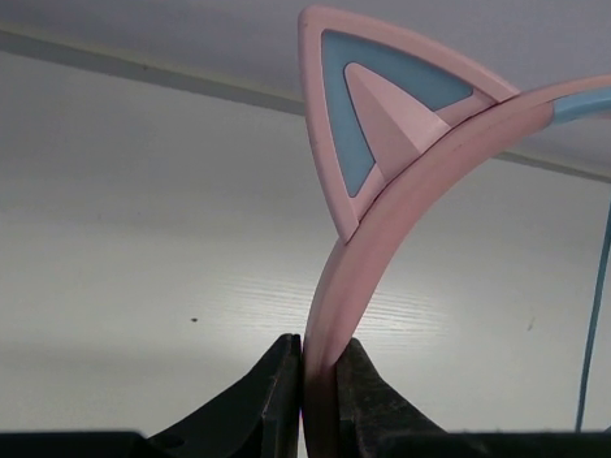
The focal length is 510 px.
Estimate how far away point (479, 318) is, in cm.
54.1
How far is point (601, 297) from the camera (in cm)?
60.0
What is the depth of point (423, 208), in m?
0.12
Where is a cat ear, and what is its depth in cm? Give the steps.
Location: (385, 90)
Edge pixels: (301, 15), (421, 154)
Size in pixels = √((421 - 301)² + (154 - 15)²) = 184 px
True size ≈ 4.1 cm
Depth = focal length × true size / size in pixels = 510 × 4.1 / 184 = 11.4 cm
